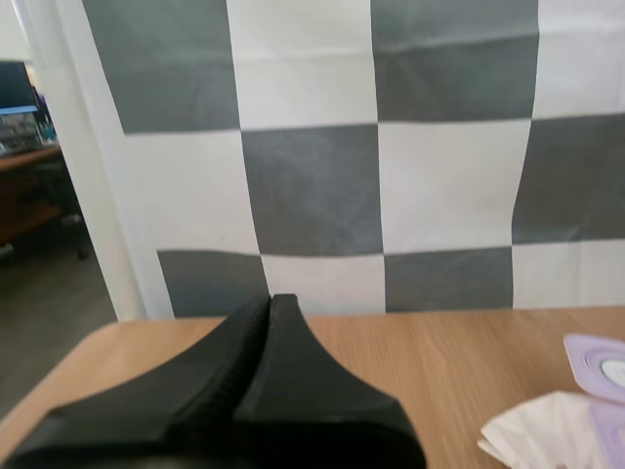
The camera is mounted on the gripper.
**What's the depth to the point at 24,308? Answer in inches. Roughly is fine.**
approximately 82 in

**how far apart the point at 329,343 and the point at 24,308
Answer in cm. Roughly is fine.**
approximately 226 cm

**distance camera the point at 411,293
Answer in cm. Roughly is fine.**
approximately 50 cm

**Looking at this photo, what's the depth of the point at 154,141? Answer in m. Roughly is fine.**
approximately 0.46 m

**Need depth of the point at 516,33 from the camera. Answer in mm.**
approximately 381 mm

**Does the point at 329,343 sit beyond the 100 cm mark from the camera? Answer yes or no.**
no

